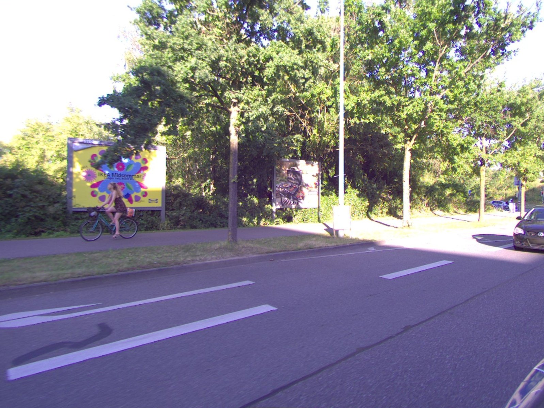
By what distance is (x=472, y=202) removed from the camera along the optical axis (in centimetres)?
3726

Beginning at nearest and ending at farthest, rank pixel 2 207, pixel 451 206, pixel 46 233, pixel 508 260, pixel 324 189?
pixel 508 260, pixel 46 233, pixel 2 207, pixel 324 189, pixel 451 206

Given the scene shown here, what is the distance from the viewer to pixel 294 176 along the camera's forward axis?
66.8 feet

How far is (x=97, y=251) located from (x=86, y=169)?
6725 mm

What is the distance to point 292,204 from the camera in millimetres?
20295

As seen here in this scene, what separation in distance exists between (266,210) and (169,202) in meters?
5.62

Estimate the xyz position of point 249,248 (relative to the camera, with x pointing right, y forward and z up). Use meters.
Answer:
(-0.61, 9.06, -1.14)

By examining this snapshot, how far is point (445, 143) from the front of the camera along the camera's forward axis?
18140 mm

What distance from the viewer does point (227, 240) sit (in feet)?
31.5

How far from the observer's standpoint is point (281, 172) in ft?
64.5

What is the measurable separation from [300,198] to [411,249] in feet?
35.2

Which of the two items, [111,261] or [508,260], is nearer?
[111,261]

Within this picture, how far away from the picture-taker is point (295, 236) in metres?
12.4

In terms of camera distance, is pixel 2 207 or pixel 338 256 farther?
pixel 2 207

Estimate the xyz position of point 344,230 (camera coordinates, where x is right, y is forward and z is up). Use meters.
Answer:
(2.76, 12.90, -0.95)

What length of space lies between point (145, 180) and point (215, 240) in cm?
642

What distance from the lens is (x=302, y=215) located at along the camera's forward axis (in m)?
20.8

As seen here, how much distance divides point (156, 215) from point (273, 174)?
273 inches

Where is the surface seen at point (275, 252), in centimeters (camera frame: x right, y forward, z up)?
(10, 877, -121)

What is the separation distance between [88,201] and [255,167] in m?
10.7

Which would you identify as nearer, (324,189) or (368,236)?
(368,236)

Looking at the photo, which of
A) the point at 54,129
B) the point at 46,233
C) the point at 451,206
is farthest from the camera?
the point at 451,206

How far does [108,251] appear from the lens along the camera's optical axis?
8429 millimetres
